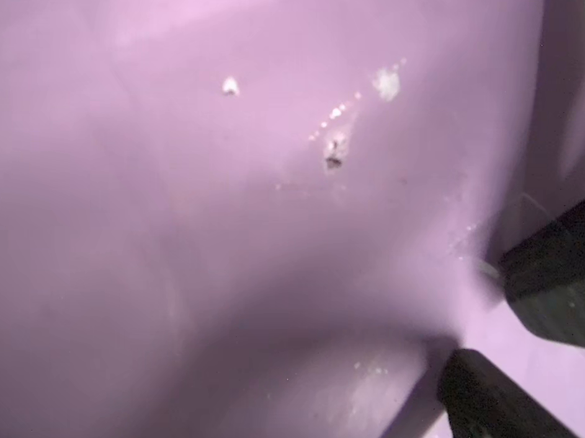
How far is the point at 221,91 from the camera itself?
4.8cm

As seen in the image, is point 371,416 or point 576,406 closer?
point 371,416

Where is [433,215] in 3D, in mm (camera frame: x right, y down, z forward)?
(26, -1, 82)

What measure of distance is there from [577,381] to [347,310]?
0.084 meters

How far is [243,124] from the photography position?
0.051 m

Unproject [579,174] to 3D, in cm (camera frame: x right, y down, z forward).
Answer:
(6.5, -1.1, 10.3)

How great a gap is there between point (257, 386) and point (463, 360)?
50mm

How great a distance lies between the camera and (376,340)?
0.284ft

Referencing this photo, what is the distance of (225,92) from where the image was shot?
0.158ft

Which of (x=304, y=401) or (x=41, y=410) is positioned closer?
(x=41, y=410)

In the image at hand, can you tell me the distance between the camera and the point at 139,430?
0.065 m

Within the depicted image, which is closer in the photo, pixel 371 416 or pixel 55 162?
pixel 55 162

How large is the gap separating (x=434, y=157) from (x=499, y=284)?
1.70 inches

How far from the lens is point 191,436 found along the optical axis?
2.76 inches

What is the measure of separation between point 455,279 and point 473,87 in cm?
3.9

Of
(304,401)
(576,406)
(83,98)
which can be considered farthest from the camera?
(576,406)

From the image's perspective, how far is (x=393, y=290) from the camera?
3.31 inches

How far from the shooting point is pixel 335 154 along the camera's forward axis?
0.199ft

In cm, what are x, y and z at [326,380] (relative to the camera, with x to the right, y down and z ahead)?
(0.6, 2.6, 8.3)

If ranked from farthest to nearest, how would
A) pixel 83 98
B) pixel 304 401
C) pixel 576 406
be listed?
1. pixel 576 406
2. pixel 304 401
3. pixel 83 98

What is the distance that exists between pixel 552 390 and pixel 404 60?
10.2cm

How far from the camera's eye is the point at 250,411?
75 millimetres

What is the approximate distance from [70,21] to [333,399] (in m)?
0.074
